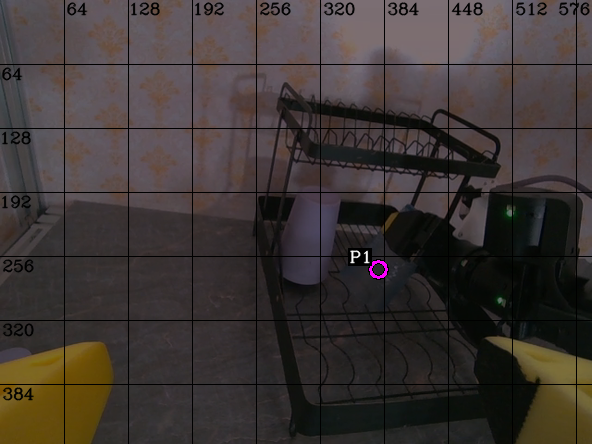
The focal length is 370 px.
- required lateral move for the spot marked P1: right
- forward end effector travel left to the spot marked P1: 29.7 cm
